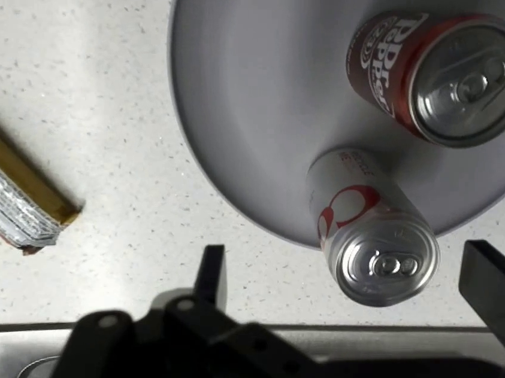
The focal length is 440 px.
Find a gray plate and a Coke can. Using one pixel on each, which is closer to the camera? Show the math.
Gray plate: at (245, 108), depth ≈ 28.6 cm
Coke can: at (374, 230), depth ≈ 21.5 cm
Compare the depths: 21.5 < 28.6
Answer: Coke can
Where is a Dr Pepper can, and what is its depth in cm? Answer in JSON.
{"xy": [440, 80], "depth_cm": 18.2}
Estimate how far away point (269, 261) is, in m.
0.344
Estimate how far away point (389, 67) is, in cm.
20.1
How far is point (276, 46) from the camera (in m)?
0.271
